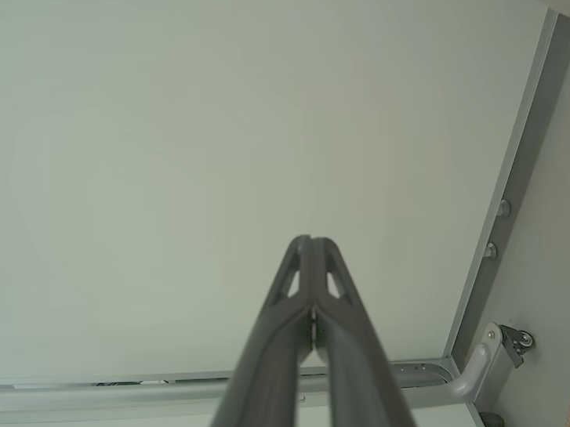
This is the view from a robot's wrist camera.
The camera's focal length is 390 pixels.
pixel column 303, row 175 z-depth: 666 mm
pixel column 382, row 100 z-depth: 606 mm
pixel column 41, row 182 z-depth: 639 mm
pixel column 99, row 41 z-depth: 548 mm
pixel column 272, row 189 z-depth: 677 mm
